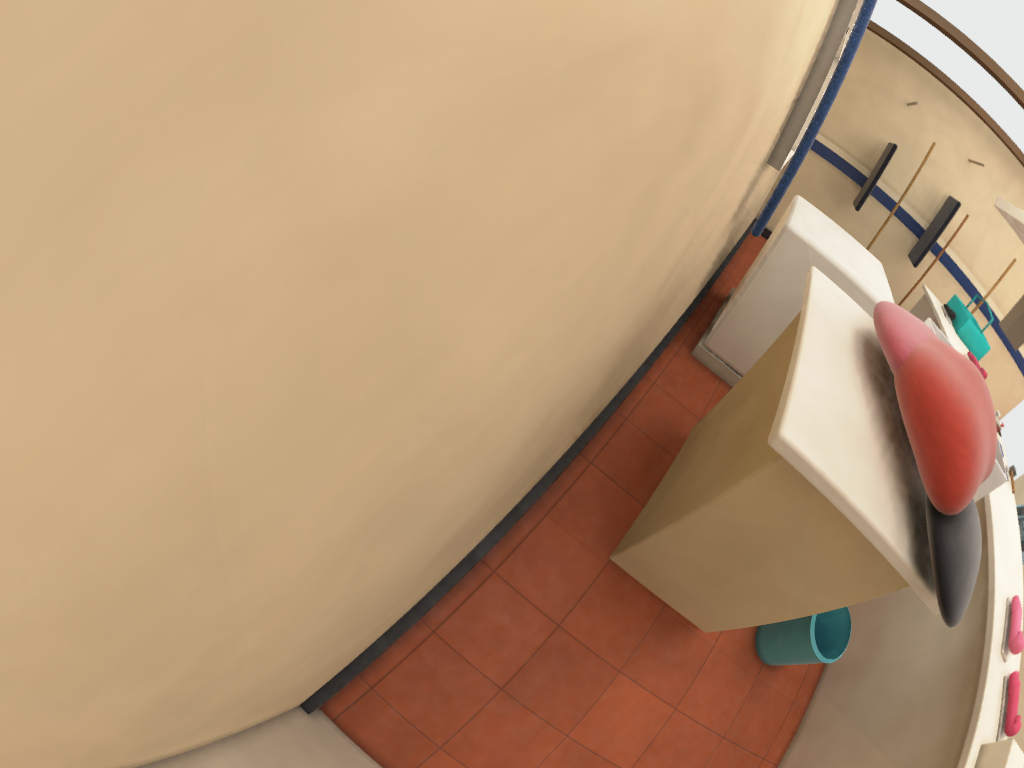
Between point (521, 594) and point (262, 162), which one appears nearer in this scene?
point (262, 162)

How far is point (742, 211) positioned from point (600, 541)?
1521mm

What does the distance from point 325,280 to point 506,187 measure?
0.094m

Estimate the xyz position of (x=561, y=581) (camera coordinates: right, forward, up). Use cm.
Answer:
(17.7, 126.5, -70.5)

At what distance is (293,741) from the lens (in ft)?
1.854

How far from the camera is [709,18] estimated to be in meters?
0.170

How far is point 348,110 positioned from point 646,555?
4.198 ft

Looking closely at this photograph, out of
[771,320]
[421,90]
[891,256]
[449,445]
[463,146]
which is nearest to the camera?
[421,90]

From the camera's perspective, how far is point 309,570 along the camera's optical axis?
262mm

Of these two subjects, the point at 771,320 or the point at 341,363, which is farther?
the point at 771,320

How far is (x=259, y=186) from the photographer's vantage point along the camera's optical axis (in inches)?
3.12

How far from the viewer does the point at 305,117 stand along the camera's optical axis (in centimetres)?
7.6

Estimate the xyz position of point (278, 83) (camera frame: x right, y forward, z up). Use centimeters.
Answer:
(-5.7, 6.3, 7.3)

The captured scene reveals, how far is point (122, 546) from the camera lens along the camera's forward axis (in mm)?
92

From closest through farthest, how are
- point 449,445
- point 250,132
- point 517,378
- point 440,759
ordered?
point 250,132, point 449,445, point 517,378, point 440,759

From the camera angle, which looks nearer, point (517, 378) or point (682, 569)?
point (517, 378)

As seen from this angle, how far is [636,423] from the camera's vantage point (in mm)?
1719

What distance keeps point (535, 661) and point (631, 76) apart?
1.438 metres

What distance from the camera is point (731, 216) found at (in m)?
1.106

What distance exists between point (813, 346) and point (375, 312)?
2.942 feet

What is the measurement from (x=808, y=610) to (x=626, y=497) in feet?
2.846

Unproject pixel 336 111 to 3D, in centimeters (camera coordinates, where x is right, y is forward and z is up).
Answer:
(-4.8, 8.1, 7.5)

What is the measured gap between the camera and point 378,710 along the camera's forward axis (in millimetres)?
895
